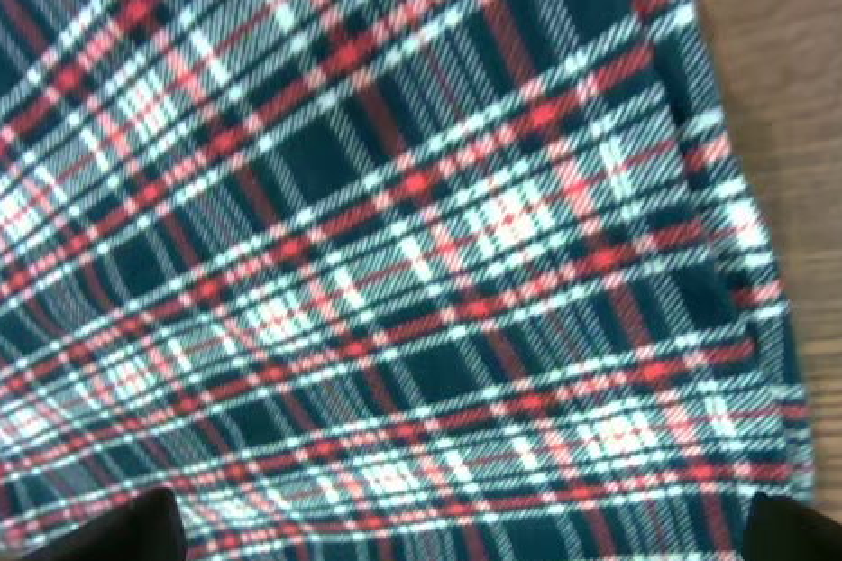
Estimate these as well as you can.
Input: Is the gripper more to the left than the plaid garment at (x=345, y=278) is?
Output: no
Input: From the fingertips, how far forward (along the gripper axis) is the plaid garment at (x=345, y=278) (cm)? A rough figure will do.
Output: 10 centimeters
